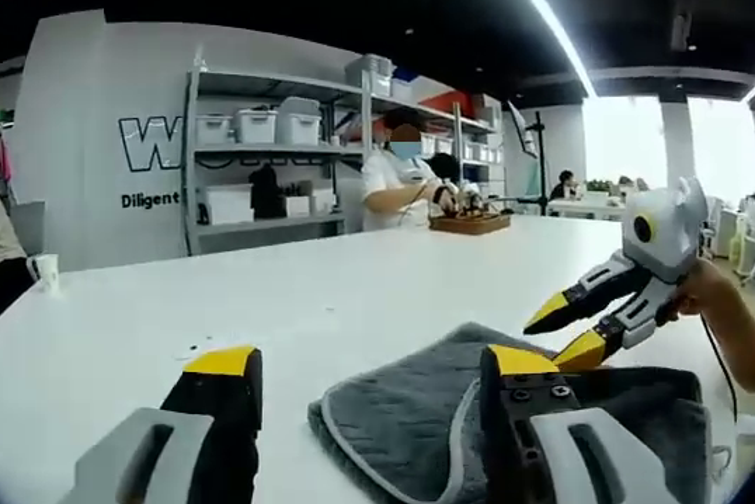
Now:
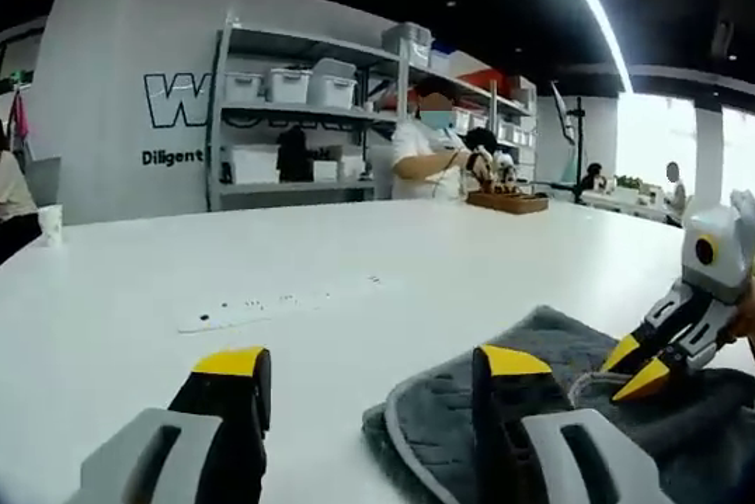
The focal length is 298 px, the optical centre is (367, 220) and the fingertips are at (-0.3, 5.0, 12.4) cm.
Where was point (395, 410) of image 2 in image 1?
[328, 405]
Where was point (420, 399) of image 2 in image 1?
[349, 397]
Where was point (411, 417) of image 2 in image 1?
[341, 409]
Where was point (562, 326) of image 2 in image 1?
[484, 338]
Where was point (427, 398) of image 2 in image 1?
[354, 396]
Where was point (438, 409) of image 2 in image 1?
[362, 403]
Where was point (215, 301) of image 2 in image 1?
[200, 334]
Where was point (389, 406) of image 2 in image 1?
[324, 402]
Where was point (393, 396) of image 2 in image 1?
[328, 394]
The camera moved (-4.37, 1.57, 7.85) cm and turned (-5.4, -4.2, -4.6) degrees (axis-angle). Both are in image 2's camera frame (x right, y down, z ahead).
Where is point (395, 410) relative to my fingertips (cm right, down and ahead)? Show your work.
Match in image 1: (328, 405)
Lens distortion: too large to triangulate
Depth ≈ 15.3 cm
Right of the camera ≈ 1.7 cm
Down from the camera ≈ 11.5 cm
Offset = (right, down, depth) − fingertips = (1.7, 11.5, 15.3) − (-0.3, 5.0, 12.4) = (2.0, 6.5, 2.9) cm
Between the fingers? no
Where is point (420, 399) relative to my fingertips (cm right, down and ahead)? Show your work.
Match in image 1: (349, 397)
Lens distortion: too large to triangulate
Depth ≈ 16.5 cm
Right of the camera ≈ 3.4 cm
Down from the camera ≈ 11.6 cm
Offset = (right, down, depth) − fingertips = (3.4, 11.6, 16.5) − (-0.3, 5.0, 12.4) = (3.7, 6.6, 4.1) cm
Between the fingers? no
